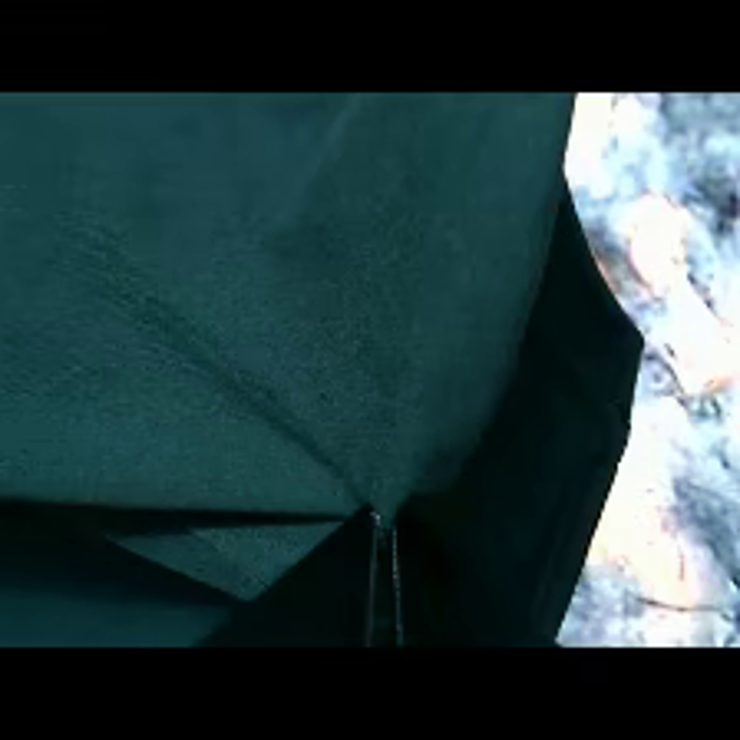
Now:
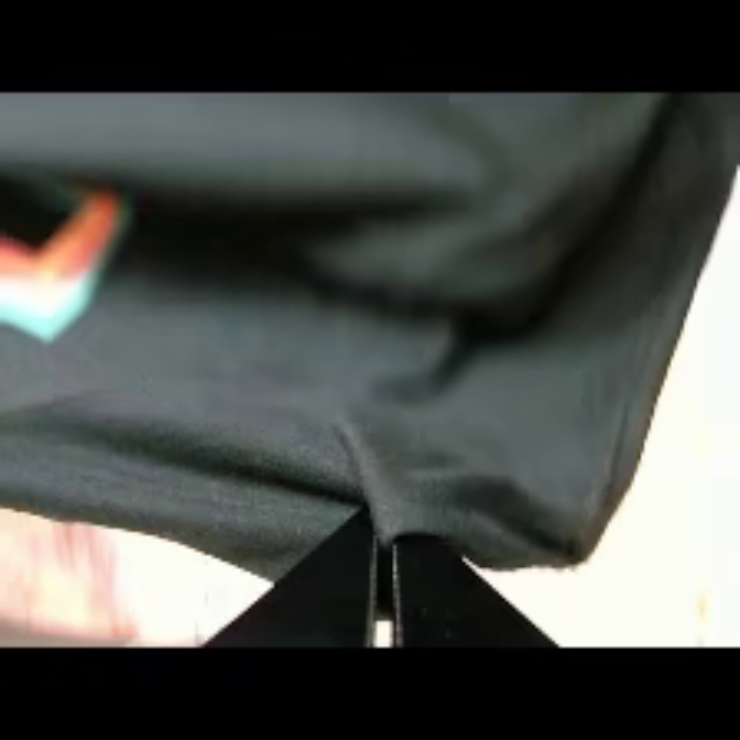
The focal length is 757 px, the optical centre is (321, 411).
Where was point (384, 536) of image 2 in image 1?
on the gripper
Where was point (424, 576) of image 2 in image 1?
on the gripper
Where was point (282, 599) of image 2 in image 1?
on the gripper
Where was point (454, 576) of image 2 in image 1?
on the gripper
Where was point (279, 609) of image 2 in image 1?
on the gripper
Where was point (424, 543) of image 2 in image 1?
on the gripper
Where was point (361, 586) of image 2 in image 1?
on the gripper
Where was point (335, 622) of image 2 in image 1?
on the gripper
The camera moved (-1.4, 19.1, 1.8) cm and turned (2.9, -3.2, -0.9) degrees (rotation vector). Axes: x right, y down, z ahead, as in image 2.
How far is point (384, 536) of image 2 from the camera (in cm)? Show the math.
In image 1: it moves with the camera, so can't triangulate
Estimated depth ≈ 14.6 cm
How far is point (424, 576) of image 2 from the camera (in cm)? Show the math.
In image 1: it moves with the camera, so can't triangulate
Estimated depth ≈ 12.6 cm
